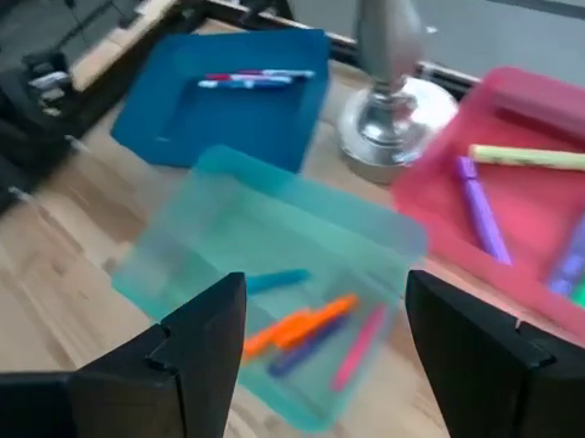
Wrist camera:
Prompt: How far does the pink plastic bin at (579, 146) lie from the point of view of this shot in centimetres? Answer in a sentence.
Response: The camera sees the pink plastic bin at (579, 146) at a depth of 37.9 centimeters.

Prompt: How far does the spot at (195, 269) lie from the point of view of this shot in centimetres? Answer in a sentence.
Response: The camera sees the spot at (195, 269) at a depth of 44.3 centimeters.

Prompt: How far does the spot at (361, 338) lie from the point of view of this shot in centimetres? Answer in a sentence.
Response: The camera sees the spot at (361, 338) at a depth of 35.7 centimeters.

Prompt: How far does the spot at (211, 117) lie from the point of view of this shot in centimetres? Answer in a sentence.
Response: The camera sees the spot at (211, 117) at a depth of 55.4 centimeters.

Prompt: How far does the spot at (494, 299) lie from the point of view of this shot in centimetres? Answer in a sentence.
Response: The camera sees the spot at (494, 299) at a depth of 34.2 centimeters.

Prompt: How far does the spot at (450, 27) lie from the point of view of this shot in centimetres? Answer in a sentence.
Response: The camera sees the spot at (450, 27) at a depth of 165.3 centimeters.

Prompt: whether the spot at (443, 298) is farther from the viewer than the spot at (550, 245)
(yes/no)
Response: no

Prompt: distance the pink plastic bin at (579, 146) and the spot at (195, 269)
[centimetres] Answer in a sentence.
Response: The estimated distance from the spot at (195, 269) to the pink plastic bin at (579, 146) is 41.2 centimeters.

